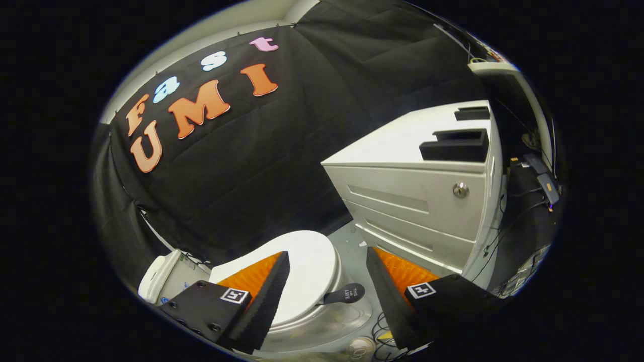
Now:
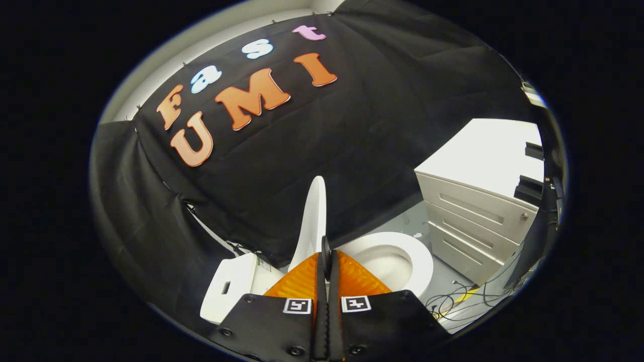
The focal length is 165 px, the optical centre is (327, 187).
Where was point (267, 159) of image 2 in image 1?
[206, 167]
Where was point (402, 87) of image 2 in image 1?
[345, 93]
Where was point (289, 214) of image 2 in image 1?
[229, 224]
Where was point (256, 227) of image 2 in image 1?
[201, 236]
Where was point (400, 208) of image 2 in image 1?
[348, 217]
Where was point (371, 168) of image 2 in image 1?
[309, 175]
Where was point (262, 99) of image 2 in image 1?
[205, 109]
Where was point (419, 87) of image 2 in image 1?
[363, 92]
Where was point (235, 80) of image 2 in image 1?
[188, 91]
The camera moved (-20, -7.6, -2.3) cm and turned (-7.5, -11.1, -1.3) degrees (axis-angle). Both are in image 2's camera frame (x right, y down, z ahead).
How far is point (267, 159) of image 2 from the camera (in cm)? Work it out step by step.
Match in image 1: (206, 167)
Lens distortion: too large to triangulate
Depth ≈ 89.2 cm
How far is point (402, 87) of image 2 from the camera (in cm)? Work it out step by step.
Match in image 1: (345, 93)
Lens distortion: too large to triangulate
Depth ≈ 83.8 cm
